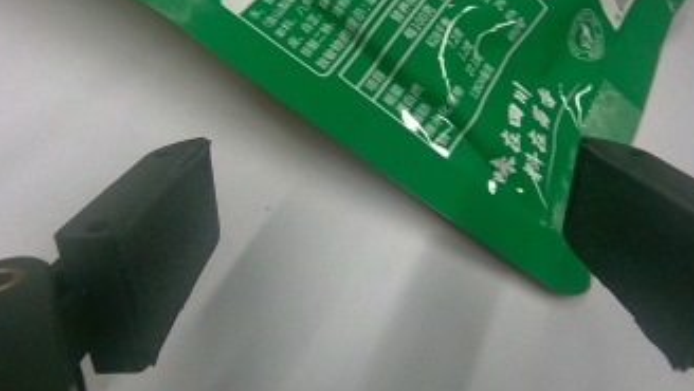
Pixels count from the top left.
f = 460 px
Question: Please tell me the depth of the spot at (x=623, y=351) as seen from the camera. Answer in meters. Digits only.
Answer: 0.12

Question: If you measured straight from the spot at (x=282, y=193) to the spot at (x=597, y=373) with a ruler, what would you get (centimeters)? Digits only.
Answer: 9

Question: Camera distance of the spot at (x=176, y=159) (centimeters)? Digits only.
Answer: 9

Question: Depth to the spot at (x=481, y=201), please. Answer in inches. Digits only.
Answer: 5

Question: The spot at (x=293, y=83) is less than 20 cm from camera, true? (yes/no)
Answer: yes

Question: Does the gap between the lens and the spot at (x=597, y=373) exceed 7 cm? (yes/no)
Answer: yes

